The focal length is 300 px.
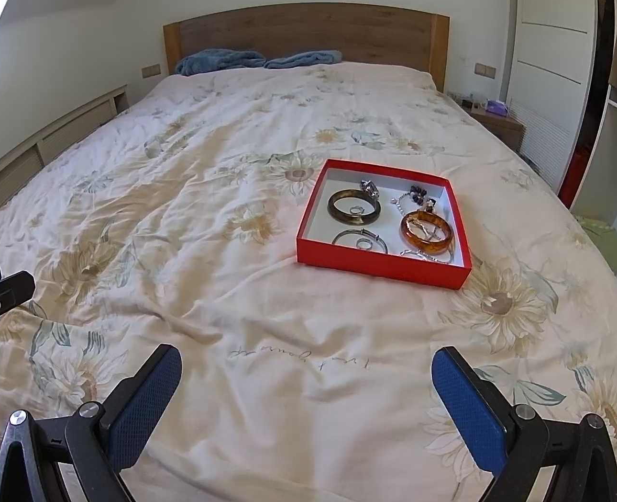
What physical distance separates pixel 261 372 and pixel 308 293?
0.10 metres

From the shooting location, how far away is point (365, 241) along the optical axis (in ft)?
1.25

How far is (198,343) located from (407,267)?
0.24 meters

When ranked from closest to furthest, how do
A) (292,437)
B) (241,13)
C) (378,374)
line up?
(292,437) < (378,374) < (241,13)

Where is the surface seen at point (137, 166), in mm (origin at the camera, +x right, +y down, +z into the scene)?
(-396, -199, 586)

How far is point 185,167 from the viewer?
1.763 ft

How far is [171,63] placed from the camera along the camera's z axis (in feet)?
5.26

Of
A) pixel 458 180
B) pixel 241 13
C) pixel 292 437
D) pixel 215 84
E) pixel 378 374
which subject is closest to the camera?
pixel 292 437

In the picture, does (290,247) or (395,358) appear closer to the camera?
(395,358)

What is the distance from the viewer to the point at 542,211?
1.343 feet

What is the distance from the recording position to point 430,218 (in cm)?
40.9

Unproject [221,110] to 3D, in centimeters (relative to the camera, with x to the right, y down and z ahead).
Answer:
(-29.8, -48.5, 90.4)

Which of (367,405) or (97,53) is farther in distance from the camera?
(97,53)

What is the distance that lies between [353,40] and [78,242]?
1813 mm

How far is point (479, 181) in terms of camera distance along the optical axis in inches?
18.79

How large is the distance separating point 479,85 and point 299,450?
2.28 m

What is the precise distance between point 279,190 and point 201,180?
166mm

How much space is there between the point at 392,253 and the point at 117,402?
345 mm

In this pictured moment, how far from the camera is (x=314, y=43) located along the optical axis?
1508mm

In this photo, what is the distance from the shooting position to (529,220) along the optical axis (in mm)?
393

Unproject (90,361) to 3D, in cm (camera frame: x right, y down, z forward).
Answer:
(-23.1, 11.4, 23.3)

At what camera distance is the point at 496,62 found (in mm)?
1428
